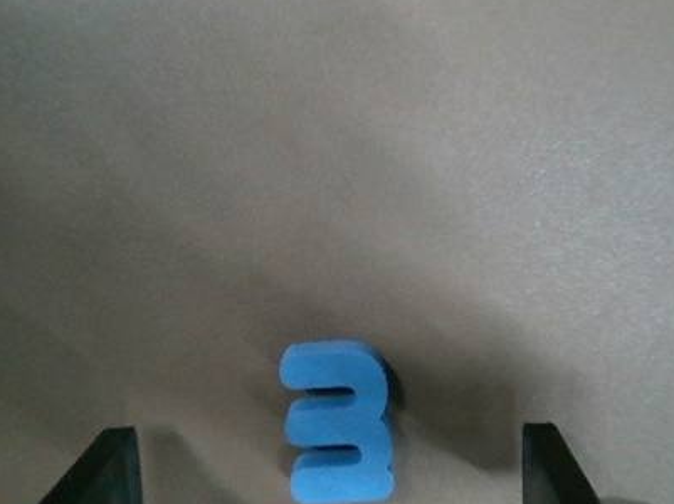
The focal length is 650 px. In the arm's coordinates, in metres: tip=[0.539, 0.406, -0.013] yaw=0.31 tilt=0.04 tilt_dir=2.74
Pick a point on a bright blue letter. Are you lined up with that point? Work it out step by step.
Bright blue letter: at (335, 422)
Going straight down, the gripper lands at: (332, 434)
Gap right in the picture ≈ 0.002 m
Gap up in the picture ≈ 0.011 m
Picture right, in the arm's axes = (cos(yaw), sin(yaw)) = (cos(0.31), sin(0.31)) = (0.952, 0.305)
Picture up, in the arm's axes = (-sin(yaw), cos(yaw)) = (-0.305, 0.952)
Move = gap right * picture right + gap up * picture up = 0.002 * (0.952, 0.305) + 0.011 * (-0.305, 0.952) = (-0.001, 0.011) m
Target = tip + move = (0.539, 0.406) + (-0.001, 0.011) = (0.538, 0.417) m
Length of the move = sqrt((-0.001)^2 + 0.011^2) = 0.011 m
Lined up (within 0.02 m)? 0.011 < 0.02, so yes
